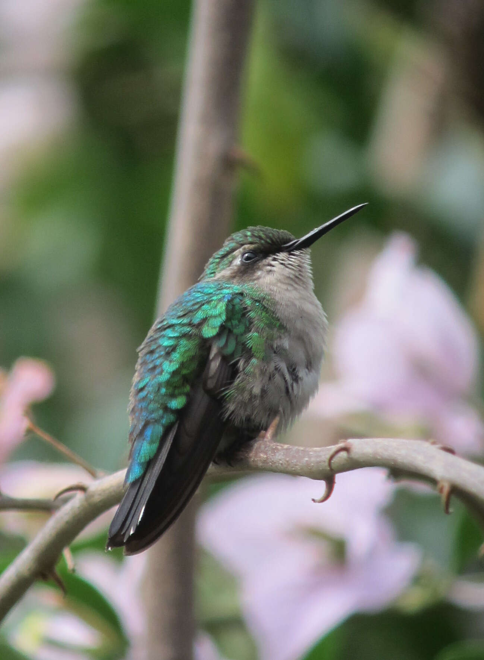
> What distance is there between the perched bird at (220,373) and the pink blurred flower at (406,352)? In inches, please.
That's roughly 2.2 inches.
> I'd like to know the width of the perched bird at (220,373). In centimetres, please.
Roughly 3.3 centimetres.
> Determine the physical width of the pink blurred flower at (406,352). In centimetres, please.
Something like 3.9 centimetres.
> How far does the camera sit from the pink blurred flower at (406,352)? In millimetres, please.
Around 295 millimetres.
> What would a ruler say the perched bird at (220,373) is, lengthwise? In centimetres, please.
Probably 8.4 centimetres.
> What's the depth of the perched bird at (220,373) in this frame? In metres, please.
Depth: 0.256 metres.
